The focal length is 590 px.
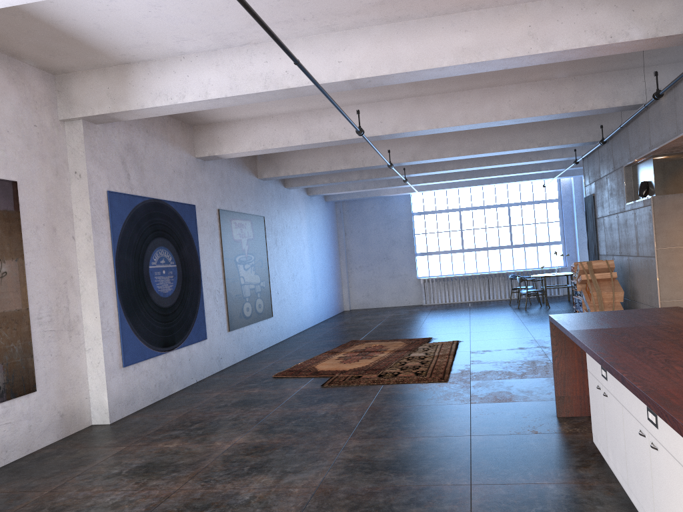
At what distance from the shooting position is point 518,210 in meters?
18.6

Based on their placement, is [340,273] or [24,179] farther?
[340,273]

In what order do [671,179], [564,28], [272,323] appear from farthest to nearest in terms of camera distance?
[272,323]
[671,179]
[564,28]

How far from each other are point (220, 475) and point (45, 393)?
2.55 metres

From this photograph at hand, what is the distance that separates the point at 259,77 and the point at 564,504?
4897 millimetres

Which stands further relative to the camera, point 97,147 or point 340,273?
point 340,273

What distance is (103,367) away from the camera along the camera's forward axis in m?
6.71

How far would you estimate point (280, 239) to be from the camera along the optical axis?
1334 cm

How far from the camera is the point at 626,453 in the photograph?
3.43 meters

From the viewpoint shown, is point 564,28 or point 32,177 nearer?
point 564,28

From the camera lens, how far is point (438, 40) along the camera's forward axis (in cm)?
586

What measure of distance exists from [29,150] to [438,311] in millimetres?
11906

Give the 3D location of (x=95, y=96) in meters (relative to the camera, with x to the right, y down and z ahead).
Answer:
(-3.00, -1.91, 6.52)

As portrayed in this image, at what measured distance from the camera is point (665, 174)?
7.99 m

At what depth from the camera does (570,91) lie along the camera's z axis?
8405 mm

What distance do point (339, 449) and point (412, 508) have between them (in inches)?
55.6

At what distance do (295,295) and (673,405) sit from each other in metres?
12.2

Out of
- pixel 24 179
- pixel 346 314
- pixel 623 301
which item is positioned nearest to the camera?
pixel 24 179

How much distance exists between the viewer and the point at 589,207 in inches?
456

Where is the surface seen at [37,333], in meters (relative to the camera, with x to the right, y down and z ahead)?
(-3.36, 0.66, 6.02)

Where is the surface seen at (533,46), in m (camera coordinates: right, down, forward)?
(1.61, -2.15, 5.71)

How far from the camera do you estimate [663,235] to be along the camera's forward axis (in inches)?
308

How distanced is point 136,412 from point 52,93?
150 inches
